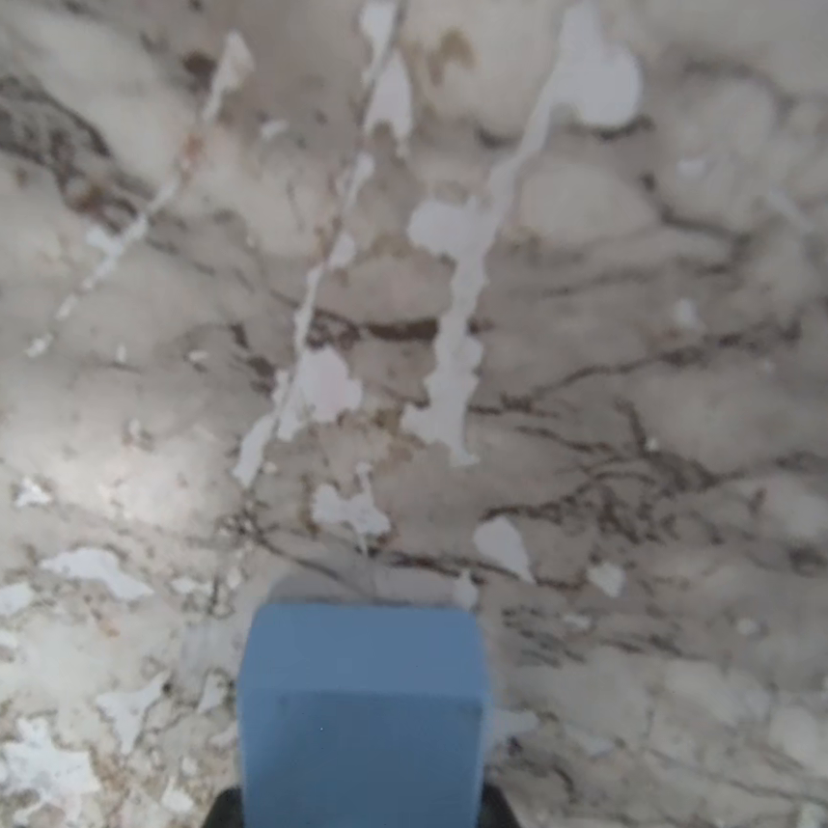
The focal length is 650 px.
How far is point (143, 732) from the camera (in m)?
0.097
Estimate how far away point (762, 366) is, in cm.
7.1
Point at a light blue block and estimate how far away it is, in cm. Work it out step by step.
Pixel: (366, 688)
Endpoints: (245, 815), (475, 822)
Size in the image = sqrt((475 - 245)**2 + (822 - 815)**2) = 230 px
Physical size ~ 2.8 cm
Distance from the camera = focal length * physical size / size in the image = 650 * 2.8 / 230 = 7.9 cm
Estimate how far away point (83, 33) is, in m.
0.064
